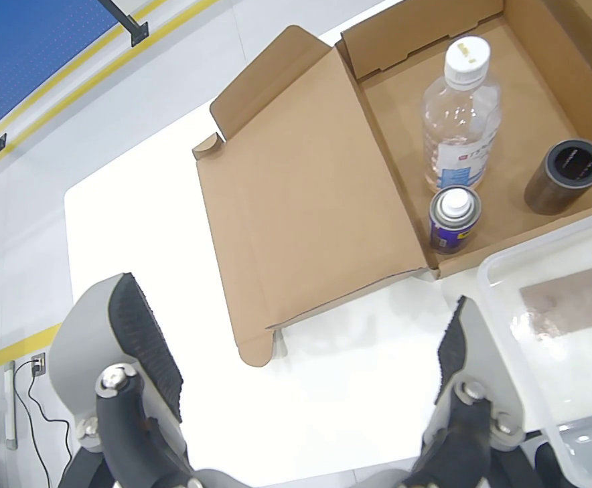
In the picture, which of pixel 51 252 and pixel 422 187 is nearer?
pixel 422 187

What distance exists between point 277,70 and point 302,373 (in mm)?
397

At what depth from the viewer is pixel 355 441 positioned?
350 millimetres

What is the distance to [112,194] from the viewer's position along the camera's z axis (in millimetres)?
612

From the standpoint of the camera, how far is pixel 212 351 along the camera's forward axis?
452 mm

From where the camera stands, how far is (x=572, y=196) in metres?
0.291

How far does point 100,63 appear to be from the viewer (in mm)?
2264

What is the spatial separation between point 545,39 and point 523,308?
30.2 centimetres

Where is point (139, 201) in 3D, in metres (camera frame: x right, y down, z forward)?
(-0.273, -0.074, 0.581)

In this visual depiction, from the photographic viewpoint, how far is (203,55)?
73.71 inches

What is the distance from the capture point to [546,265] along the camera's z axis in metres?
0.326

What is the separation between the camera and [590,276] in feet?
1.011

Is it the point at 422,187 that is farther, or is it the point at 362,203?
the point at 422,187

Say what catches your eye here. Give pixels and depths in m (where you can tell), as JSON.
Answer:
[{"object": "clear bottle", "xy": [461, 124]}, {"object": "black cylinder", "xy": [564, 175], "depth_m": 0.307}, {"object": "white counter", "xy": [126, 233], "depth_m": 0.574}, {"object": "small spray can", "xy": [453, 220], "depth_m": 0.284}]

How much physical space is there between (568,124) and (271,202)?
0.366 m

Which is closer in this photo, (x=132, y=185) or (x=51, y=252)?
(x=132, y=185)

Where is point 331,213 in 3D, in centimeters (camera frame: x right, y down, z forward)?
(4.3, -3.6, 38.9)

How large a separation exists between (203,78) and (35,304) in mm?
1586
